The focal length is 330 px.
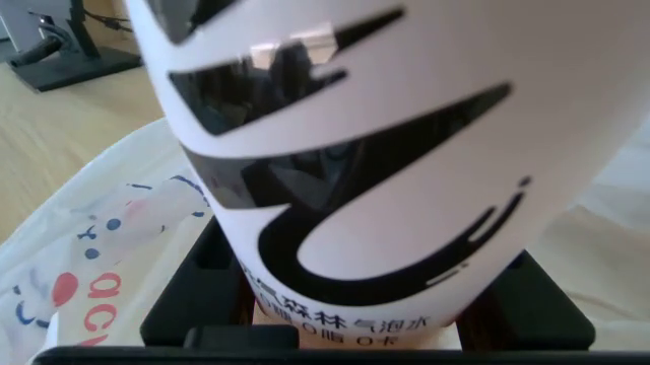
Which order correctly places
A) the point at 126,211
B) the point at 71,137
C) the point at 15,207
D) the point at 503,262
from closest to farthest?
the point at 503,262
the point at 126,211
the point at 15,207
the point at 71,137

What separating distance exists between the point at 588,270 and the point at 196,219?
0.182 m

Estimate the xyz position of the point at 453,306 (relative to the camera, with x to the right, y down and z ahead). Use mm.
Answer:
(28, 27, 72)

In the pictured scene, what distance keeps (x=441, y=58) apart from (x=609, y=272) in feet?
0.547

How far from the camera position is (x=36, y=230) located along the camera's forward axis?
4.57 inches

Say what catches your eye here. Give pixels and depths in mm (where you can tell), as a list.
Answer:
- bag (91,252)
- bottle (345,152): 44 mm

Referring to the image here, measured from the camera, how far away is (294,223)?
0.176 ft

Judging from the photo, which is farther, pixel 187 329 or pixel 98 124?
pixel 98 124

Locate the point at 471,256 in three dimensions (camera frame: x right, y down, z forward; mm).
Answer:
(26, 13, 57)

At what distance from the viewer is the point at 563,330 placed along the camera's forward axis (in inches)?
2.65

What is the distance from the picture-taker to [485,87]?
0.040 m

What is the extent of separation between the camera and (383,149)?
44 mm

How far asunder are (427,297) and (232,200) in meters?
0.041

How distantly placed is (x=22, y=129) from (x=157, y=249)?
16.33 inches

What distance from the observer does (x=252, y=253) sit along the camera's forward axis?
0.064m

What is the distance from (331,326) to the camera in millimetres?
72

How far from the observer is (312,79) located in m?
0.040
